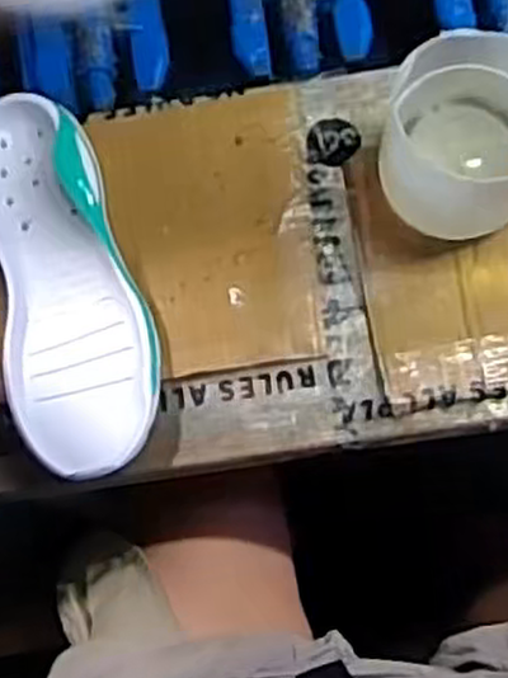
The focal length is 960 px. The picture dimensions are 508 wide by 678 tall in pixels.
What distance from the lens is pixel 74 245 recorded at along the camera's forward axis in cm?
57.4

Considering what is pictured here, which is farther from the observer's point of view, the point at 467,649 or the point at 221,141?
the point at 467,649

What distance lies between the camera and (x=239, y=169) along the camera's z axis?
23.88 inches

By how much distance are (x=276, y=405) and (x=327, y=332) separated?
54mm

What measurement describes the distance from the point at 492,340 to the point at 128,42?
1.050 feet

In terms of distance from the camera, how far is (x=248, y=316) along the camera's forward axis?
0.583 metres

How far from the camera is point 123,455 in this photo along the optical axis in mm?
543

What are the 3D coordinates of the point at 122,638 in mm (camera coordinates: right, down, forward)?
(-89, 202, 631)

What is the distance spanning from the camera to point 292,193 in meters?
0.600

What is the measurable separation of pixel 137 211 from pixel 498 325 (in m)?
0.231

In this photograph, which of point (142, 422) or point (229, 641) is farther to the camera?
point (229, 641)

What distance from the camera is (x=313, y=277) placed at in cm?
58.7

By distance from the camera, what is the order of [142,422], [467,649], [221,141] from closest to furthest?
1. [142,422]
2. [221,141]
3. [467,649]

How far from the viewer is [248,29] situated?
669 mm

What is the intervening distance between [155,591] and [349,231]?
0.896 ft

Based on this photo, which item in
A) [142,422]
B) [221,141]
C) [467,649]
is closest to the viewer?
[142,422]

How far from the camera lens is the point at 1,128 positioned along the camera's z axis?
0.590m

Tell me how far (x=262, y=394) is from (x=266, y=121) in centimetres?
17.3

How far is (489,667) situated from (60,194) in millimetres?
424

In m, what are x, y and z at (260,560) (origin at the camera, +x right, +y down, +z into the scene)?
(0.005, 0.167, 0.711)

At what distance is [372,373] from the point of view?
572 mm

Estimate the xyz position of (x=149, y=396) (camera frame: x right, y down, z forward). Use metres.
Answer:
(-0.061, 0.034, 0.555)
